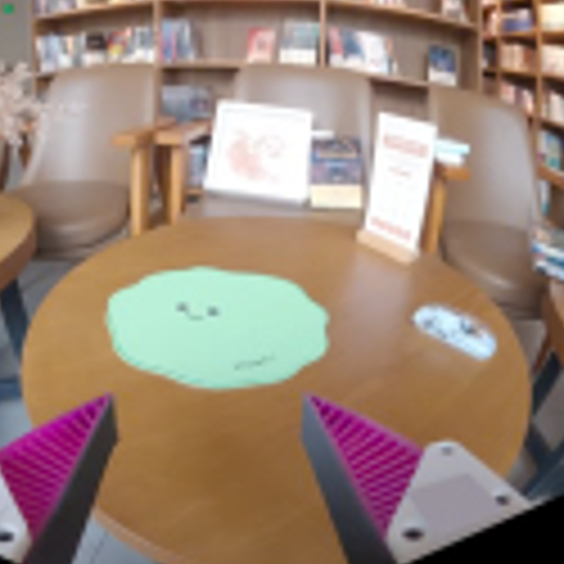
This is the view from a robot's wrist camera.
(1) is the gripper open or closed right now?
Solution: the gripper is open, with a wide gap between its jaws.
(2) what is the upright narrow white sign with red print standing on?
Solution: the round wooden table
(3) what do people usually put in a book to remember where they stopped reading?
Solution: a bookmark
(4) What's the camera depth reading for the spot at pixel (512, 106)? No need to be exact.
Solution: 45 inches.
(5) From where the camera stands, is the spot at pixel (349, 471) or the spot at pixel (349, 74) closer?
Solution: The spot at pixel (349, 471).
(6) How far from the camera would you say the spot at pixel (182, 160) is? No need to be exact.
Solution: 39 inches.
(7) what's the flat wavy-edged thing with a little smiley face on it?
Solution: it looks like a light green mat.
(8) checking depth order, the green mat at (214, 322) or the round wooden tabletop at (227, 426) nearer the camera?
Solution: The round wooden tabletop.
